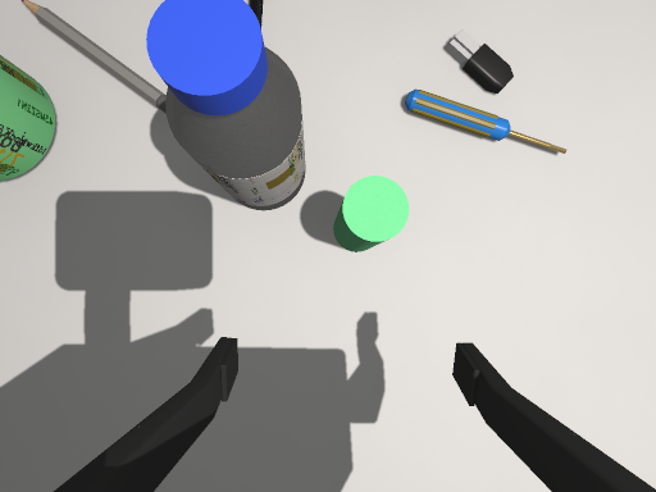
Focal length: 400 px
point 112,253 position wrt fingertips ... Left: 12.7 centimetres, up: 1.1 centimetres, forward: 9.3 centimetres
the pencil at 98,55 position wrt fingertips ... Left: 13.5 centimetres, up: 11.9 centimetres, forward: 12.1 centimetres
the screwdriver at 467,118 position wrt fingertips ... Right: 7.3 centimetres, up: 8.5 centimetres, forward: 11.1 centimetres
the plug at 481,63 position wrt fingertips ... Right: 8.3 centimetres, up: 11.5 centimetres, forward: 12.3 centimetres
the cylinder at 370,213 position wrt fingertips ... Right: 1.1 centimetres, up: 4.4 centimetres, forward: 3.3 centimetres
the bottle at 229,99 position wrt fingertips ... Left: 3.3 centimetres, up: 8.3 centimetres, back: 0.9 centimetres
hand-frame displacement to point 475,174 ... Right: 8.2 centimetres, up: 5.3 centimetres, forward: 11.4 centimetres
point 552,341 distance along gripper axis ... 8.3 centimetres
